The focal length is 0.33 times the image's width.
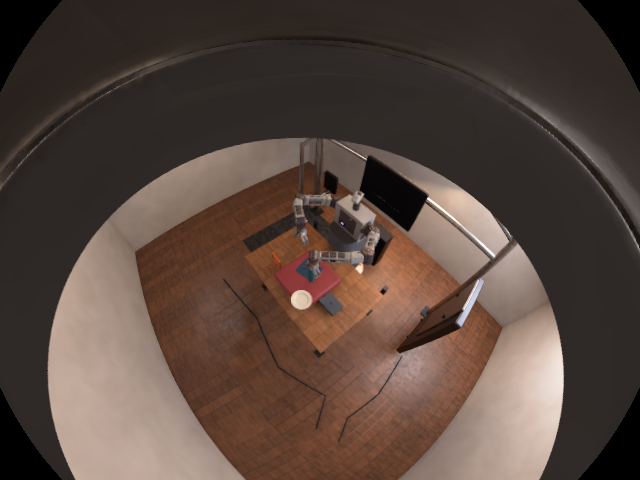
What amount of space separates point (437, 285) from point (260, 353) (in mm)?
2670

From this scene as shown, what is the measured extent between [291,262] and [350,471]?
253.9cm

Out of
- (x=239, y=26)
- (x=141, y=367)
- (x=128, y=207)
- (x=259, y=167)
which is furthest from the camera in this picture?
(x=259, y=167)

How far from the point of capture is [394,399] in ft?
6.237

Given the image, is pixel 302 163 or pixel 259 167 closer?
pixel 302 163

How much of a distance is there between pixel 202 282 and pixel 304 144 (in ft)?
7.755

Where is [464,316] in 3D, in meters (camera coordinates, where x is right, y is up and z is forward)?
(1.131, -0.599, 1.319)

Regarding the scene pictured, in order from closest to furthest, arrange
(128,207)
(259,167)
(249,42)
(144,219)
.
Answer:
(249,42), (128,207), (144,219), (259,167)

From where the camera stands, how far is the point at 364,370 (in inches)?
84.01

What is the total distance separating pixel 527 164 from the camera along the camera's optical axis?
25mm

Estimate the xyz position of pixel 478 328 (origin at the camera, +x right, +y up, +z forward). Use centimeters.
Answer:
(243.0, -135.7, 241.9)

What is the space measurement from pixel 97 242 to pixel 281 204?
9.919 feet

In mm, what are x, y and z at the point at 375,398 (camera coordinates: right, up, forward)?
(641, -1832, 1919)

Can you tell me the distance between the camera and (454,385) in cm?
194.0

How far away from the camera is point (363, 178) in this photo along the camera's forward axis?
2.091m

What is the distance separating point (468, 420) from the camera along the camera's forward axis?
139.0 cm

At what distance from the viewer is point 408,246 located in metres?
3.283

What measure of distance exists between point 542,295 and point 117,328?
16.700 ft

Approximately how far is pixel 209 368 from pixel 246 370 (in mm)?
477

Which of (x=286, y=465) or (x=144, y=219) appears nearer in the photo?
(x=286, y=465)

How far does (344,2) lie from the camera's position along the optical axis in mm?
153

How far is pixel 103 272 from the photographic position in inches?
60.34

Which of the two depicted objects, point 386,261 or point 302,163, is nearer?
point 302,163
